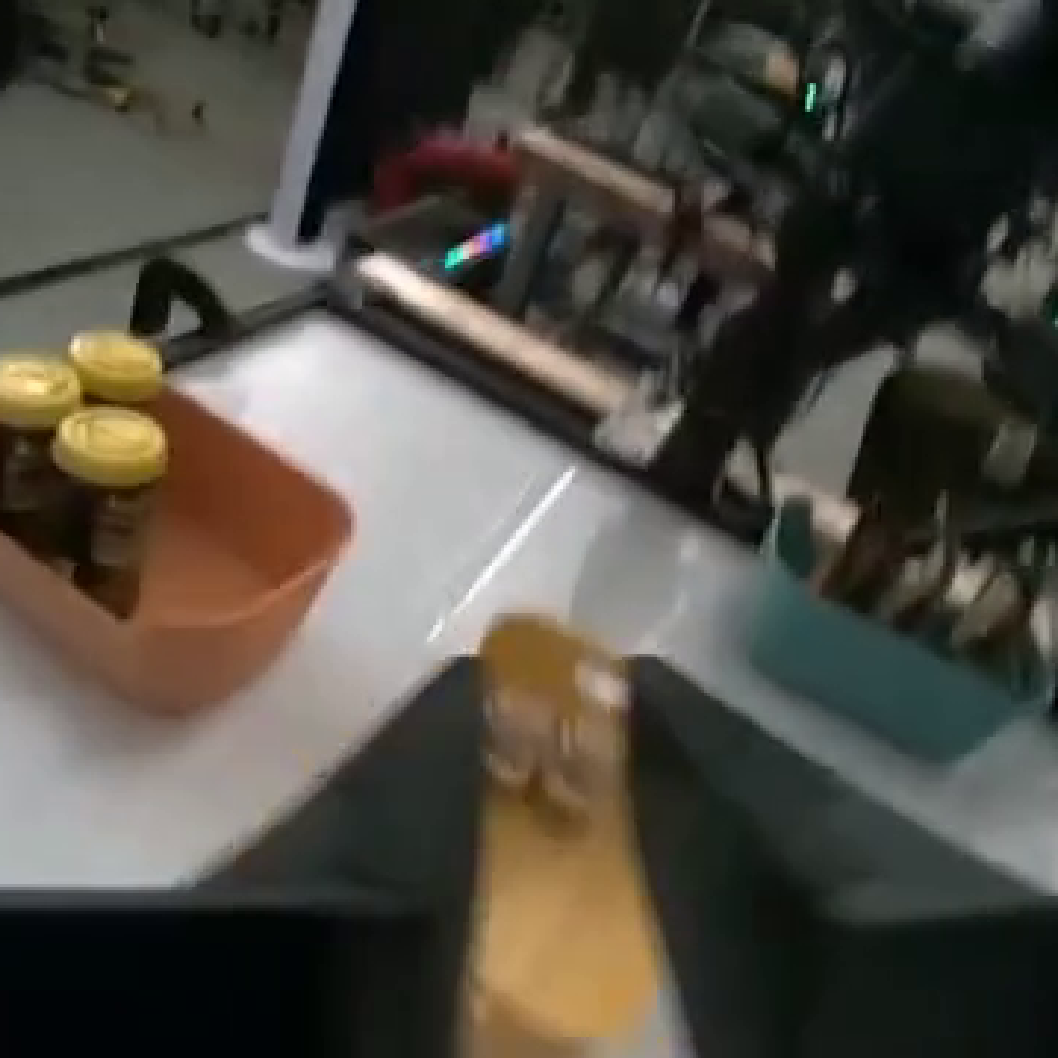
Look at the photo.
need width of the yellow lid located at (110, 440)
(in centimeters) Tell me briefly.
The yellow lid located at (110, 440) is roughly 4.9 cm across.

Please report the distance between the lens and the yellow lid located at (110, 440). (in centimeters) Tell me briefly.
The distance between the lens and the yellow lid located at (110, 440) is 44.6 cm.

